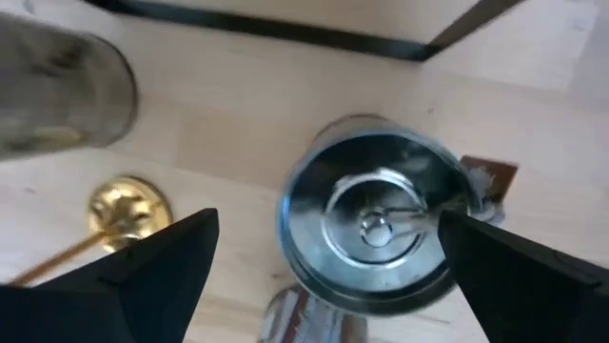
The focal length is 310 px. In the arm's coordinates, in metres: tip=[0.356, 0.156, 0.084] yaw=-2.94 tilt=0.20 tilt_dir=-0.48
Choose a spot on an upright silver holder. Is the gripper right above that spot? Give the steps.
Upright silver holder: at (375, 224)
Where the gripper would land: (334, 211)
Offset right in the picture ≈ 0.016 m
Offset up in the picture ≈ -0.003 m
Picture right, in the arm's axes = (cos(yaw), sin(yaw)) = (cos(-2.94), sin(-2.94)) = (-0.980, -0.200)
Picture up, in the arm's axes = (-sin(yaw), cos(yaw)) = (0.200, -0.980)
Move = offset right × picture right + offset up × picture up = 0.016 × (-0.980, -0.200) + (-0.003) × (0.200, -0.980) = (-0.016, 0.000) m
New position = tip + move = (0.356, 0.156) + (-0.016, 0.000) = (0.340, 0.156) m
Distance to move = √((-0.016)² + 0.000²) = 0.016 m
Lined up (within 0.02 m)? 0.016 < 0.02, so yes
